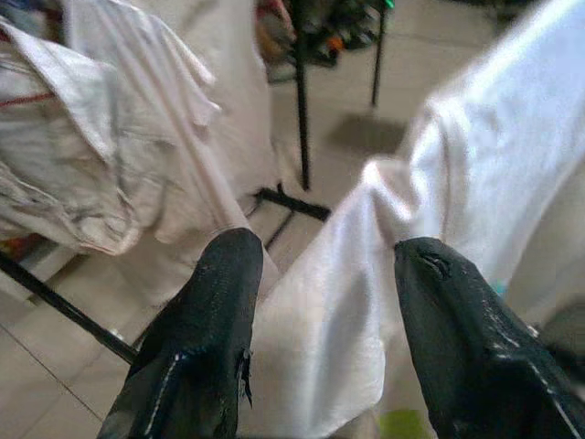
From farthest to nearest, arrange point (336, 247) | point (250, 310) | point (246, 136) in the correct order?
1. point (246, 136)
2. point (336, 247)
3. point (250, 310)

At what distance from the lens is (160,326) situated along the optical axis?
65 millimetres

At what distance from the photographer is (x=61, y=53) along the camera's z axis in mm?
472

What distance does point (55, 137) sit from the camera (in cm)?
58.0

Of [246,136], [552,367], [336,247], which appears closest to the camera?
[552,367]

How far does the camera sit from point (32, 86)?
49.7 cm

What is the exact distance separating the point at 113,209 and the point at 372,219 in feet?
1.977

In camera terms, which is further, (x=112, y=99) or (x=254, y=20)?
(x=254, y=20)

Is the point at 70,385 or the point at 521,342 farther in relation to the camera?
the point at 70,385

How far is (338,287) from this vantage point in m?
0.130

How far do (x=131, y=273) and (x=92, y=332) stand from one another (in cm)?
22.3

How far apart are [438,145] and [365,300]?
6.4 centimetres

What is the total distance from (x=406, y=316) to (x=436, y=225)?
0.201ft

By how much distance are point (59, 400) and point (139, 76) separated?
34.61 inches

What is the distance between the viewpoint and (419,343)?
0.083m

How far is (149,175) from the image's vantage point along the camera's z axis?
2.124ft

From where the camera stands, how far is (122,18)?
509 mm

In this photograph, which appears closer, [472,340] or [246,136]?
[472,340]

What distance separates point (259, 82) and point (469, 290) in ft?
2.617

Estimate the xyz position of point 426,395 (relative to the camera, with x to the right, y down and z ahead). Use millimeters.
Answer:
(28, 37, 78)

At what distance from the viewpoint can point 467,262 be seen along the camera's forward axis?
0.275 ft

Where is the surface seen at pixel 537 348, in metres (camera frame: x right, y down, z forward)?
(0.040, 0.021, 0.060)

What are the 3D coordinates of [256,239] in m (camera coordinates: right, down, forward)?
(-0.010, 0.005, 0.095)
